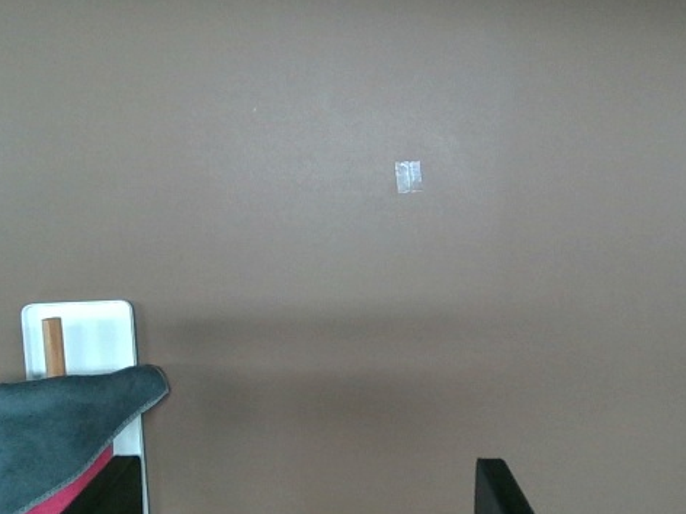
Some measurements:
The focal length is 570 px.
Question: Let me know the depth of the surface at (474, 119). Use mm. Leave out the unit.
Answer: 550

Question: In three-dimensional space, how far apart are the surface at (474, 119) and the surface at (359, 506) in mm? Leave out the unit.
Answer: 408

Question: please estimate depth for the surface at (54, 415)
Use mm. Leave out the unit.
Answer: 449

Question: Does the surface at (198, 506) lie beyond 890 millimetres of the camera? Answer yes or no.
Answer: No.

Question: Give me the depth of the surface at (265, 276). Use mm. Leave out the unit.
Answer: 559

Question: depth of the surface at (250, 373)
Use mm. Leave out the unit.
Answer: 567

